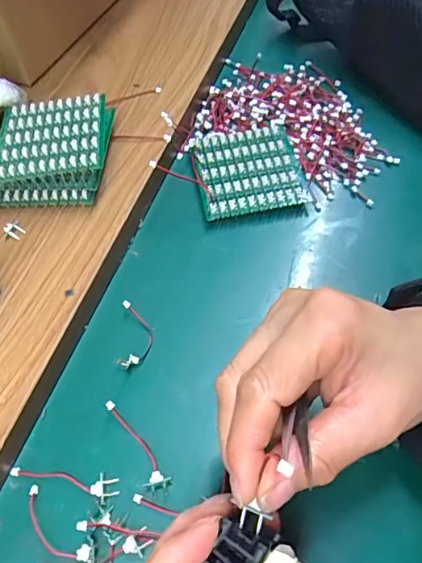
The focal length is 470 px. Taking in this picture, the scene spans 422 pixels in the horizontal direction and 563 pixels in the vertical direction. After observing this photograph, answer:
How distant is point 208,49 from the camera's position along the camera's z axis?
45.8cm

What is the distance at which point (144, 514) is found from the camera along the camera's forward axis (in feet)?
0.867

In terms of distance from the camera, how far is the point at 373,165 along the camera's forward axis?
394mm

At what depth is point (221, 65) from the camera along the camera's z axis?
1.541 ft

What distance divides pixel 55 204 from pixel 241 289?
152 mm

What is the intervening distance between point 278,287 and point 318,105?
188 mm

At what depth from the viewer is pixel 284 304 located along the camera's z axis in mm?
204

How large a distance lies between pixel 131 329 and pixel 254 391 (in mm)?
165

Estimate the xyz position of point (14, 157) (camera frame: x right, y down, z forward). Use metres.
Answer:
(-0.143, -0.090, 0.335)

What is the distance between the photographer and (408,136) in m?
0.402

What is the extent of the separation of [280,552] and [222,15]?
475 mm

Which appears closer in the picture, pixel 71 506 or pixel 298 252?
pixel 71 506

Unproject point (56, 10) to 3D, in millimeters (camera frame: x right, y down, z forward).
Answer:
(-152, -267, 455)

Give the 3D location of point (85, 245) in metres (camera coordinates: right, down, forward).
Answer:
(-0.091, -0.026, 0.334)

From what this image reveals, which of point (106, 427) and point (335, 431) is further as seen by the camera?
point (106, 427)

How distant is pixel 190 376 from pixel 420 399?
152 millimetres

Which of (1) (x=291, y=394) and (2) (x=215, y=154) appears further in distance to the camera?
(2) (x=215, y=154)

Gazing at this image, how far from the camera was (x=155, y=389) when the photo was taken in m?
0.305

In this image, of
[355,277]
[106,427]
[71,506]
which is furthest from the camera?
[355,277]

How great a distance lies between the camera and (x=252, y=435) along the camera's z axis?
17.4 cm

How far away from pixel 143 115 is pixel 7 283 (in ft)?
0.611

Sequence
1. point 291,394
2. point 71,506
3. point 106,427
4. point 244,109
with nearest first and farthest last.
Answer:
point 291,394
point 71,506
point 106,427
point 244,109

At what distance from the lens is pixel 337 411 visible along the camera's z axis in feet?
0.611
